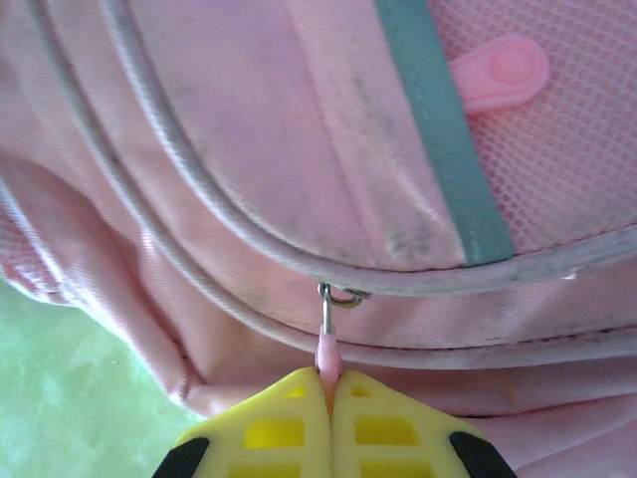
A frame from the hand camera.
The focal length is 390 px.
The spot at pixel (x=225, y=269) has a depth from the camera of ten centimetres.
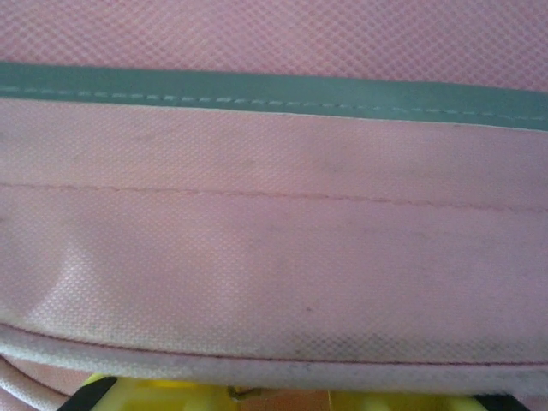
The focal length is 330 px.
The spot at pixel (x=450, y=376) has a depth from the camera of six centimetres.
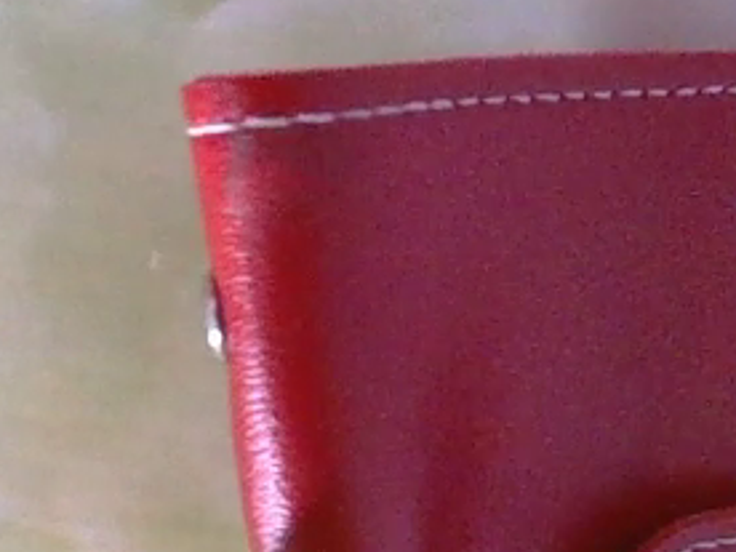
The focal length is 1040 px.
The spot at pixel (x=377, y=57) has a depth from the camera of nine centimetres.
